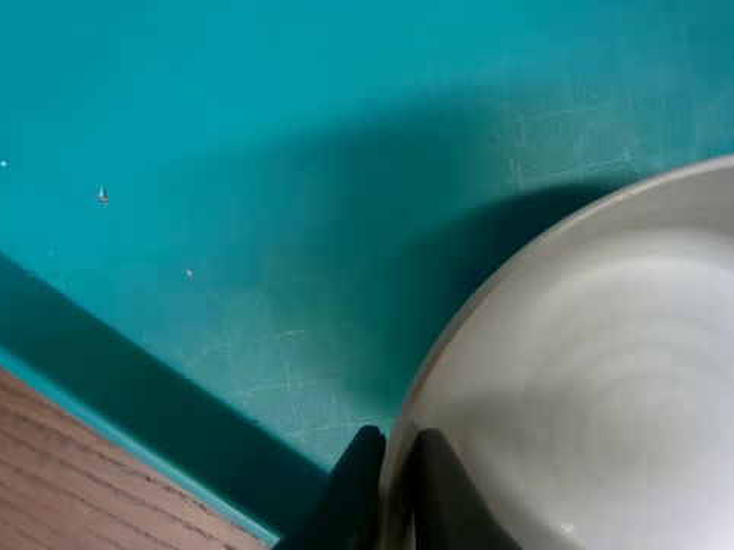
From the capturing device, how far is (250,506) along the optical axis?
0.114 metres

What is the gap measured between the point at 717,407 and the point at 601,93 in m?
0.072

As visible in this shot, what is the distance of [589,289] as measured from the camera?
3.98 inches

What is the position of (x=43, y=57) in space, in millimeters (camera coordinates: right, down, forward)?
(-75, -51, 119)

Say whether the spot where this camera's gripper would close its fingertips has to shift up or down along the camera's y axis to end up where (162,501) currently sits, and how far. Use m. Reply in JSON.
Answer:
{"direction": "down", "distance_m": 0.026}

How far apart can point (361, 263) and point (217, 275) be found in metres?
0.035

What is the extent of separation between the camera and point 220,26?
0.112m

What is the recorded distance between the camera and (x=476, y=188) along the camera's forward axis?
0.109m

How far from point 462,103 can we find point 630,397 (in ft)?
0.244

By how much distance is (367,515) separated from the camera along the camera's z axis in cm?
6.3

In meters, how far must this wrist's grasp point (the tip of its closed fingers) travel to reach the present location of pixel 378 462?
0.018

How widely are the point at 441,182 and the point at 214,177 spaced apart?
0.052 m

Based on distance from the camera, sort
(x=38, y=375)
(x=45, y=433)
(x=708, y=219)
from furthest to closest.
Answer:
1. (x=45, y=433)
2. (x=38, y=375)
3. (x=708, y=219)

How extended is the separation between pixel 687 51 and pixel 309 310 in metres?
0.100

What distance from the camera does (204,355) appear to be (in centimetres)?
12.4

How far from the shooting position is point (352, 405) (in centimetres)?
12.1

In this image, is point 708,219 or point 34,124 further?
point 34,124

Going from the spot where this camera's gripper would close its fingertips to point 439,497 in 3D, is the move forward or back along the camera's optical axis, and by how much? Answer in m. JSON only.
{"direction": "back", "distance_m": 0.030}

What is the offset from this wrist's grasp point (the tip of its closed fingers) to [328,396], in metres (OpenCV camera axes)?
(-0.015, -0.005, 0.026)

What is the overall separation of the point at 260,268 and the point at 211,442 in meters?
0.043

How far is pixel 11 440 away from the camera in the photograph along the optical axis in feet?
0.455

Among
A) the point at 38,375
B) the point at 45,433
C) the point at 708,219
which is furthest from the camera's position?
the point at 45,433

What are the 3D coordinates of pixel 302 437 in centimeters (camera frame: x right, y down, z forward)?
(-1.6, 4.0, 12.4)

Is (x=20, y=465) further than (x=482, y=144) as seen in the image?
Yes

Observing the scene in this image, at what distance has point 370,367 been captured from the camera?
4.67 inches

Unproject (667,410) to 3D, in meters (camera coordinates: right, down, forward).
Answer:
(0.066, 0.030, 0.104)

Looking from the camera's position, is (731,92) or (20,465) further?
(20,465)
